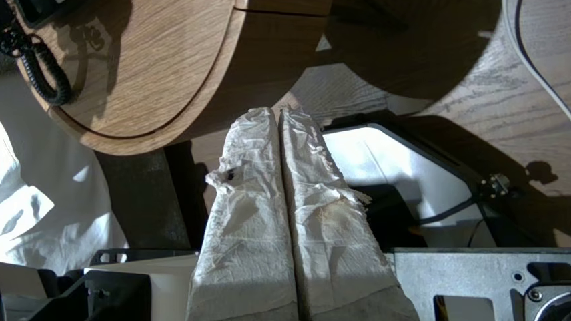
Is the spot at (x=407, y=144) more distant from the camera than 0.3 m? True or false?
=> True.
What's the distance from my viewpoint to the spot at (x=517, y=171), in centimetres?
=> 86.3 cm.
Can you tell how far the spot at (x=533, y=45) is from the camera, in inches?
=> 30.8 in.
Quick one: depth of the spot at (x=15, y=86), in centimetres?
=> 78.9 cm.
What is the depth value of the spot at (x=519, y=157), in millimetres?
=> 853 mm.
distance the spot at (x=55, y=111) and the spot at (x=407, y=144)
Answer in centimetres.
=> 50.6 cm.
